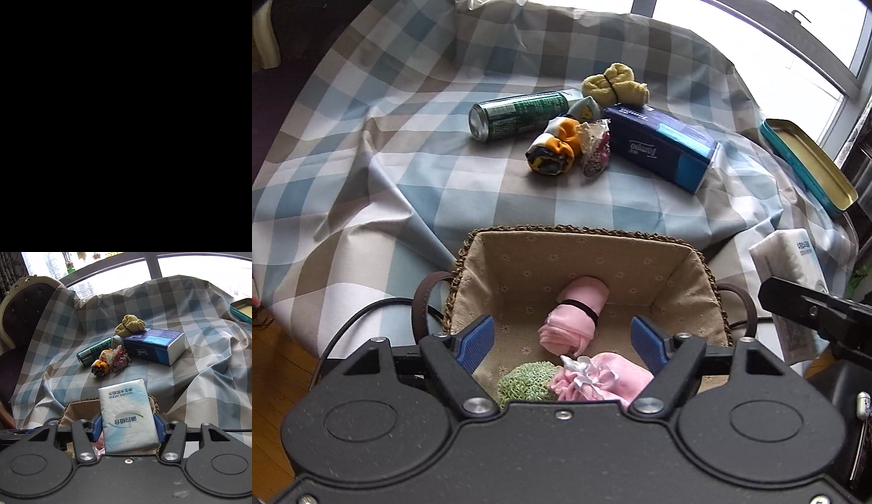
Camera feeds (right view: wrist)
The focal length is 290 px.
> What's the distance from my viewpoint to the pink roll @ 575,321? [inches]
10 in.
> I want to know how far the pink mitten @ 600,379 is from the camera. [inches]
8 in.
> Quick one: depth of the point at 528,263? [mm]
277 mm.
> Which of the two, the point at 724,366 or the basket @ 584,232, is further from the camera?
The basket @ 584,232.
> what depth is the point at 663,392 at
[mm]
64 mm.
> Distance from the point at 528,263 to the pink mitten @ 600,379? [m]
0.13 m.
